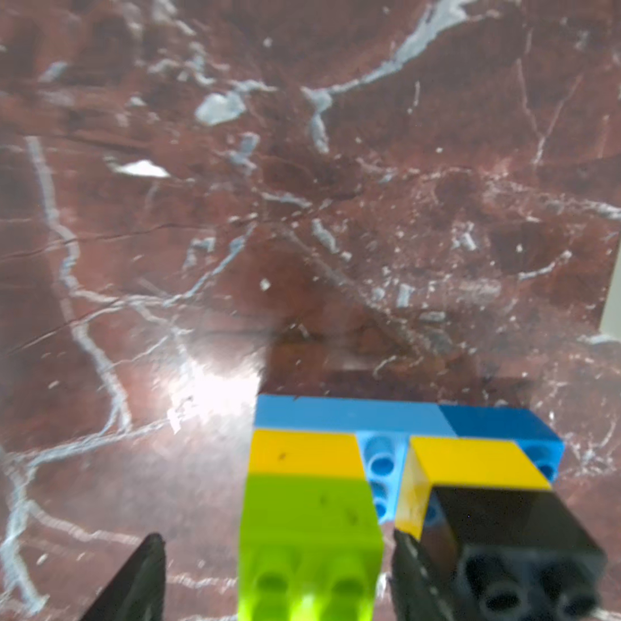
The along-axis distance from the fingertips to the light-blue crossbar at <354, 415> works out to 0.04 m.
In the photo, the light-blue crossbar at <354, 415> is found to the right of the gripper.
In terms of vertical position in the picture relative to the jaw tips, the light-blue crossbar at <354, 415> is further up.
